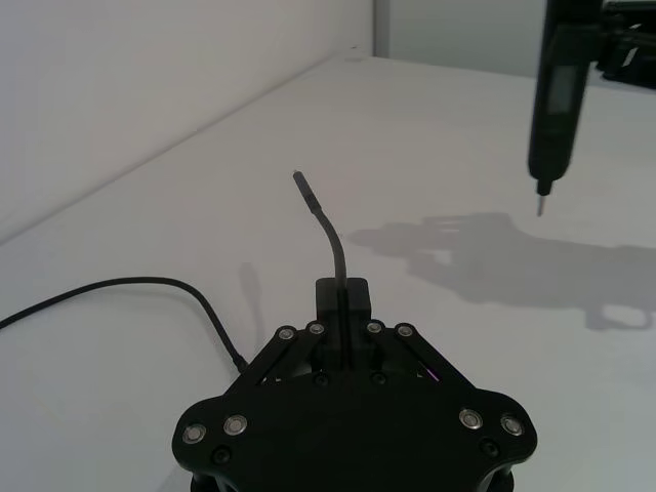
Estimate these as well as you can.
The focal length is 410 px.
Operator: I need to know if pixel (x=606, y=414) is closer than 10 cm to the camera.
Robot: No
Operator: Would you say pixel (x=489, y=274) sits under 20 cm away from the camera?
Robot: No
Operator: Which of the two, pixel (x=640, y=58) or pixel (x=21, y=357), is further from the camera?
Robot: pixel (x=21, y=357)
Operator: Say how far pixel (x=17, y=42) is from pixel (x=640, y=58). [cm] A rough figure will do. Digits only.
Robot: 44
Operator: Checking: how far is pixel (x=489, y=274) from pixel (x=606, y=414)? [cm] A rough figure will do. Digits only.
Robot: 12
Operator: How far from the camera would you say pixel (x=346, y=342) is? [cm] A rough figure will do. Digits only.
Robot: 15
